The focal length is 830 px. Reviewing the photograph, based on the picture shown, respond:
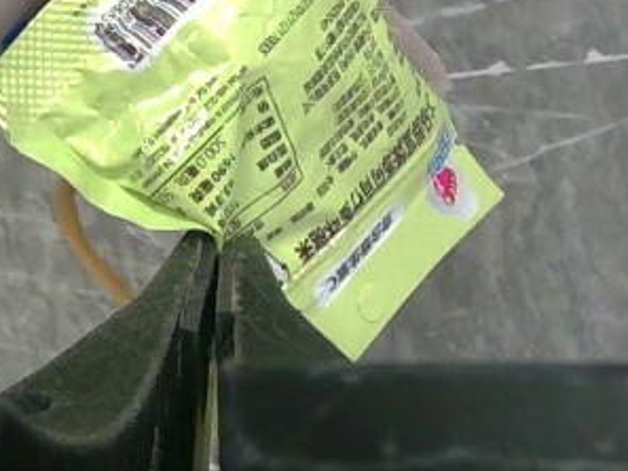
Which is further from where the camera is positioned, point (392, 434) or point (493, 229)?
point (493, 229)

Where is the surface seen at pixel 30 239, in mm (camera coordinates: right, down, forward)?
(-142, 2, 410)

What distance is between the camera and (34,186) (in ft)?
1.347

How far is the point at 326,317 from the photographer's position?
0.168 m

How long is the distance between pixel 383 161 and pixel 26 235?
11.48 inches

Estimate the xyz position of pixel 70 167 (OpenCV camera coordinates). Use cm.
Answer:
(-3.9, -1.1, 13.0)

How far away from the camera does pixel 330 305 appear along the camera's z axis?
0.169 metres

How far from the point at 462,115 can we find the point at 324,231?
360 mm

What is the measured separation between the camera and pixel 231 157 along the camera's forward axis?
0.442 ft

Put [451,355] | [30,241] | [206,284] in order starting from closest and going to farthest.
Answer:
[206,284] < [30,241] < [451,355]

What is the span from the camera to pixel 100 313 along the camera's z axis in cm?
42.4

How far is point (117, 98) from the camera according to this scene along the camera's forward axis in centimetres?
12.8

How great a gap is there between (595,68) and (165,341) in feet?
1.647

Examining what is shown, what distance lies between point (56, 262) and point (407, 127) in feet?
0.960

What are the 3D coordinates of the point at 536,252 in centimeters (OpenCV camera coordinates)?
(13.5, 0.9, 52.2)

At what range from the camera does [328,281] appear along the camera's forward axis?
0.167m

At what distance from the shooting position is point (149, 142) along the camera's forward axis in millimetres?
130

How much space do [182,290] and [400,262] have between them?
0.074 metres

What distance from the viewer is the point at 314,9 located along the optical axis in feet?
0.461

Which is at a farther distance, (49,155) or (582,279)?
(582,279)

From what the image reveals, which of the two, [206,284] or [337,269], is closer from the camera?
[206,284]

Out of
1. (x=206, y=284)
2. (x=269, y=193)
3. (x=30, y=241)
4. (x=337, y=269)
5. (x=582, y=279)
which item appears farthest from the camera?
(x=582, y=279)

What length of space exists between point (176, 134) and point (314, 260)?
0.044m
